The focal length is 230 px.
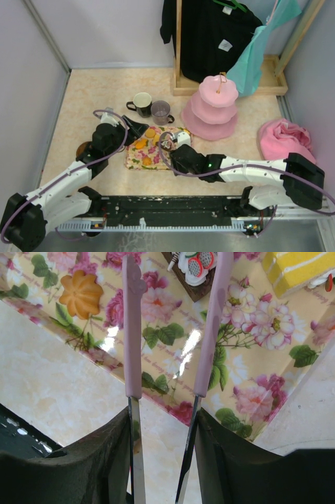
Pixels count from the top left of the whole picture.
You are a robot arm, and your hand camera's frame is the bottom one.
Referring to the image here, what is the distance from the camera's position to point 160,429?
213mm

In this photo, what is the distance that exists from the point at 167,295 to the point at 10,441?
229 mm

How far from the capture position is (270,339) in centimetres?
18.3

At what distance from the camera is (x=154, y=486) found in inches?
8.58

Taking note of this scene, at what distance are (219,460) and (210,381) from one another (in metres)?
0.125

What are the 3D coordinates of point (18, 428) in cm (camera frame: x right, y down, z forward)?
(-16.1, 5.5, 24.5)

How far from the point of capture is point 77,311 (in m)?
0.205

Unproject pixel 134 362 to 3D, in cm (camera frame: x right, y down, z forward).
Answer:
(-1.8, -0.9, 12.5)

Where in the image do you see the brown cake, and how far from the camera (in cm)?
[195, 267], 15.0 cm

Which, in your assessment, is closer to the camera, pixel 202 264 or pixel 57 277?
pixel 202 264

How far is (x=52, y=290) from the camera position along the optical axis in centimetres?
22.1

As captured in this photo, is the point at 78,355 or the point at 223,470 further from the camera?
the point at 78,355

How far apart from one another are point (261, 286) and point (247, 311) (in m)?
0.022

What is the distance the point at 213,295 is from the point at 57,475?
4.27 inches

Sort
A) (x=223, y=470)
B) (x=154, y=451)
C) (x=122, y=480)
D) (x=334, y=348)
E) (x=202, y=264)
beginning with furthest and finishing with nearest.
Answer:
(x=154, y=451), (x=334, y=348), (x=202, y=264), (x=122, y=480), (x=223, y=470)

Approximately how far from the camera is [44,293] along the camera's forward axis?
22.4 centimetres

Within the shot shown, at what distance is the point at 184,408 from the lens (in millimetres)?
200

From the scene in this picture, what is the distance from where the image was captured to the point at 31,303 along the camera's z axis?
8.98 inches
